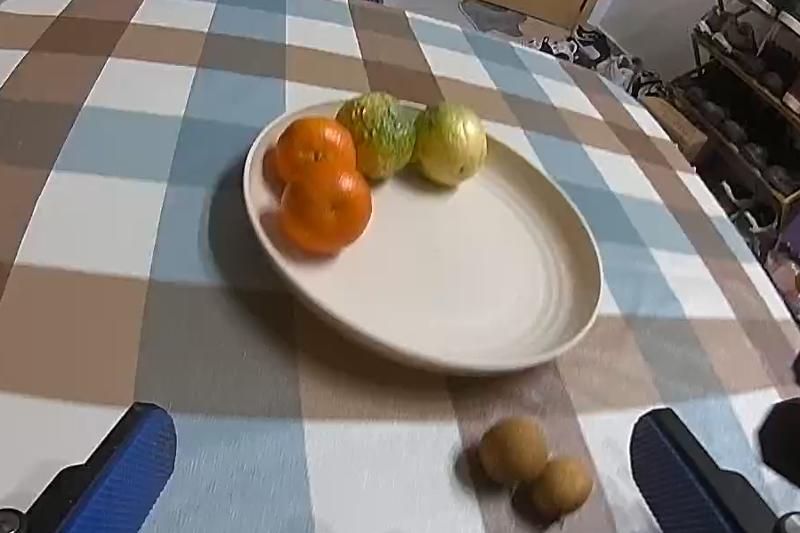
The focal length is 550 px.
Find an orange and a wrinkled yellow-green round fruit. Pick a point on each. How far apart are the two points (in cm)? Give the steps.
Orange: at (325, 208), depth ≈ 27.0 cm
Wrinkled yellow-green round fruit: at (513, 453), depth ≈ 22.2 cm
Difference across the image ≈ 13.8 cm
Depth difference = 27.0 - 22.2 = 4.8 cm
Total distance = √(difference across the image² + depth difference²) = √(13.8² + 4.8²) = 14.6 cm
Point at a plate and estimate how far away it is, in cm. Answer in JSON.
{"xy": [483, 276], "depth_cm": 32.7}
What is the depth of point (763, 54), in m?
1.624
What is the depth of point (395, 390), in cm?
25.5
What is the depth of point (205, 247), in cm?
27.6
